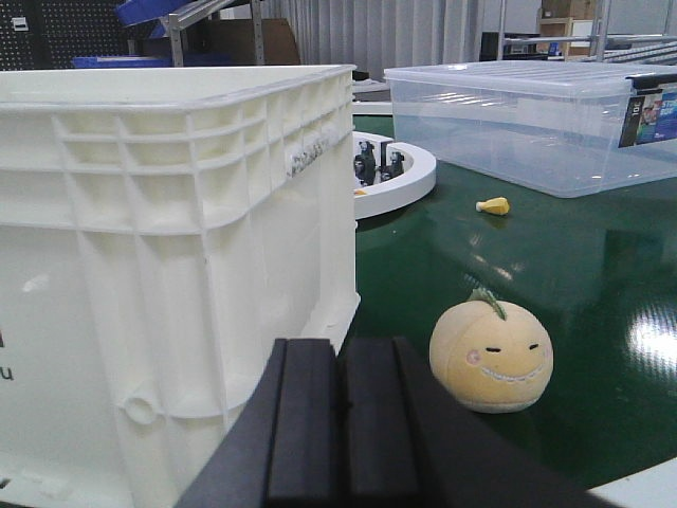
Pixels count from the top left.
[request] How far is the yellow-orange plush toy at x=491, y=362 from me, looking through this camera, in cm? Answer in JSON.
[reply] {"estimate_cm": 33.5}
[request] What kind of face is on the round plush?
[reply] It has a grinning face with narrow eyes and small pink cheeks.
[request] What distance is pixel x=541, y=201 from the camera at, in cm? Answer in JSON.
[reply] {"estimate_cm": 81.1}
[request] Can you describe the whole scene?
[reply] A large white ribbed plastic bin fills the left side of a shiny dark green table, and a round, pale peach-colored plush with a green leaf on top sits to the right. Farther back are a round white tray holding dark objects, a small yellow item and a clear plastic container with a lid. Shelving and a pale, corrugated-looking surface are visible in the background.
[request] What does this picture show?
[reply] It shows a green tabletop with a round smiling plush toy, a large white plastic bin, a clear plastic container and a few smaller items, with dark gripper fingers at the bottom edge.
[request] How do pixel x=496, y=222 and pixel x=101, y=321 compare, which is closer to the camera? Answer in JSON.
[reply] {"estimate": "pixel x=101, y=321"}
